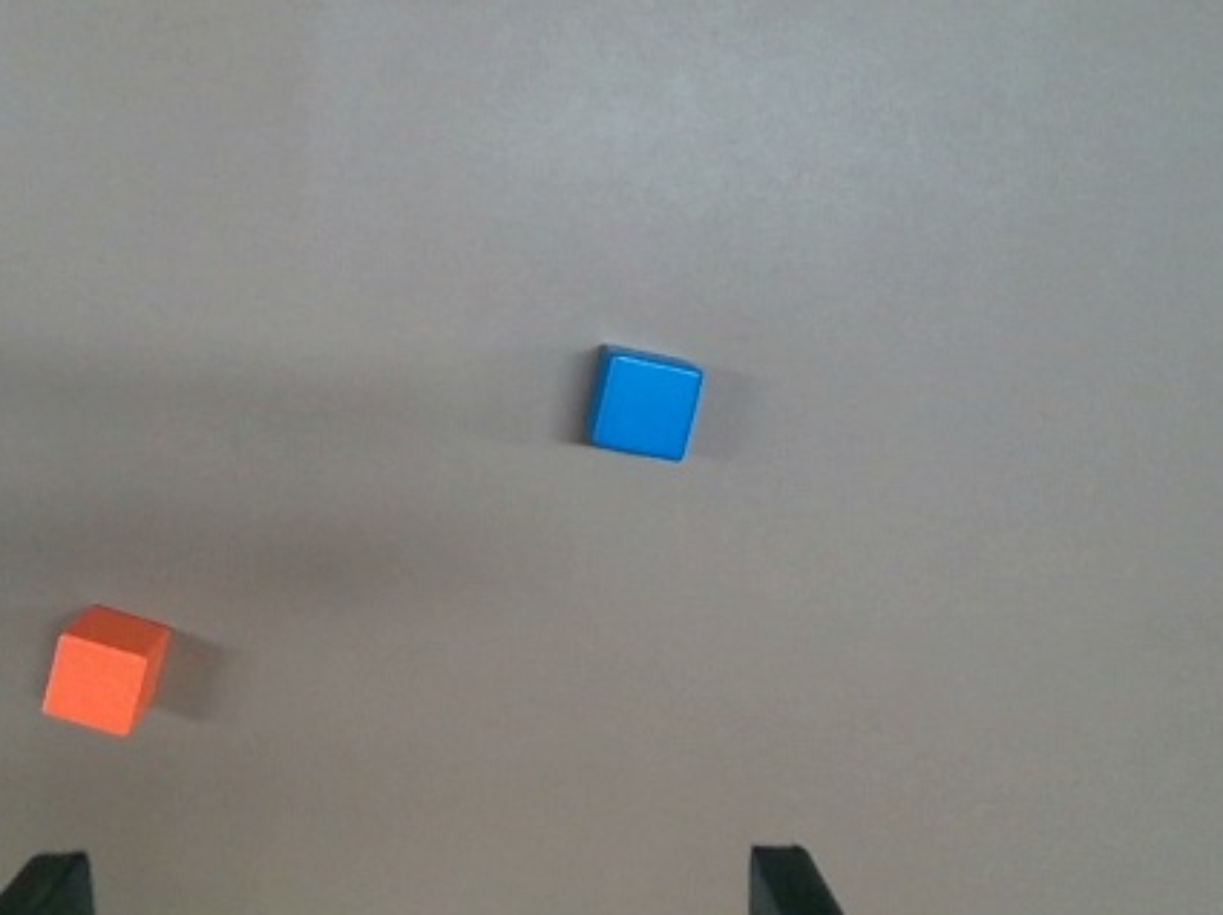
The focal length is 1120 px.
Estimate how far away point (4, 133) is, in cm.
59.6
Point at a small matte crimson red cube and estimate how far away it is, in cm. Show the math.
Position in the image: (107, 657)
Endpoints: (87, 727), (123, 614)
Size in the image = sqrt((123 - 87)**2 + (727 - 614)**2) = 119 px
Physical size ~ 6.5 cm
Distance = focal length * physical size / size in the image = 1120 * 6.5 / 119 = 61.2 cm
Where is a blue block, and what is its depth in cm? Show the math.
Position in the image: (646, 398)
Endpoints: (595, 395), (694, 414)
Size in the image = sqrt((694 - 595)**2 + (414 - 395)**2) = 101 px
Physical size ~ 5.3 cm
Distance = focal length * physical size / size in the image = 1120 * 5.3 / 101 = 58.8 cm
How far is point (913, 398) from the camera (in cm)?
62.7
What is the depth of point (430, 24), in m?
0.59
